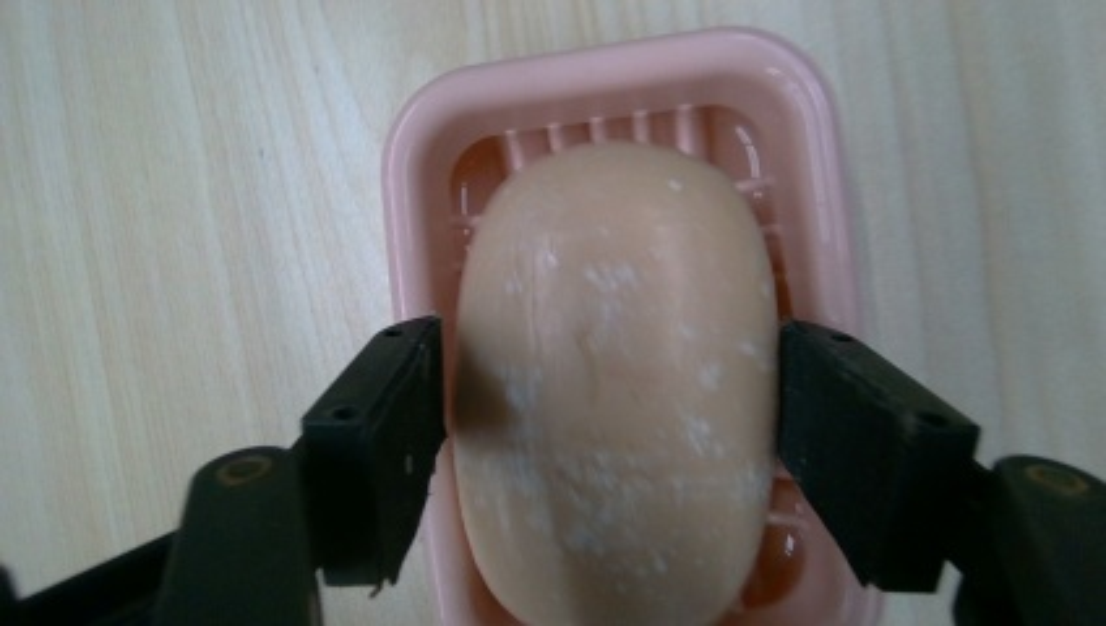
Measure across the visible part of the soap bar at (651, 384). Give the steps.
Actual span ≈ 4.6 cm
Edges: (455, 384), (776, 384)
Apparent span = 776 - 455 = 321 px
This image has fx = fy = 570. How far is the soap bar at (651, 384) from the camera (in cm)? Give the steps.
Distance from the camera = focal length × actual span / apparent span = 570 × 4.6 / 321 = 8.2 cm
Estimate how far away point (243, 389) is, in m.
0.147
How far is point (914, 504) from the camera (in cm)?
6.5
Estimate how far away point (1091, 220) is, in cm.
12.3
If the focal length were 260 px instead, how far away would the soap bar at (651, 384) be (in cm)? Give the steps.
Distance from the camera = focal length × actual span / apparent span = 260 × 4.6 / 321 = 3.7 cm
